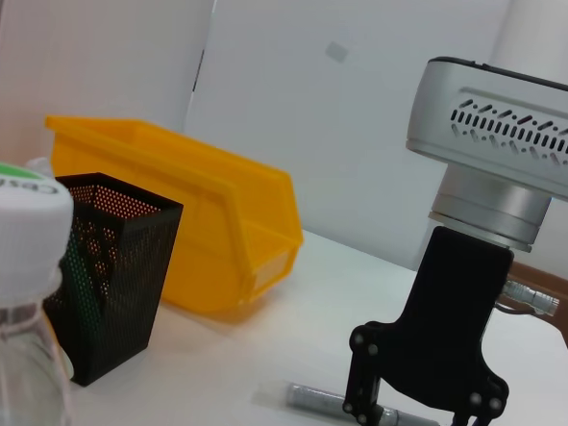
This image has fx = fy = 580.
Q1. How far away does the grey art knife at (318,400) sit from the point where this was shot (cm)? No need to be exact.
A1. 40cm from the camera.

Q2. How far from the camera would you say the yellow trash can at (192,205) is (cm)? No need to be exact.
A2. It's about 46cm away.

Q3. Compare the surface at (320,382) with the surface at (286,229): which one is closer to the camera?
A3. I'd say the surface at (320,382).

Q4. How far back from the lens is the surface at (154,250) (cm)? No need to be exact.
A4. Around 37cm.

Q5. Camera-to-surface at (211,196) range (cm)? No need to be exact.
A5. Somewhere near 45cm.

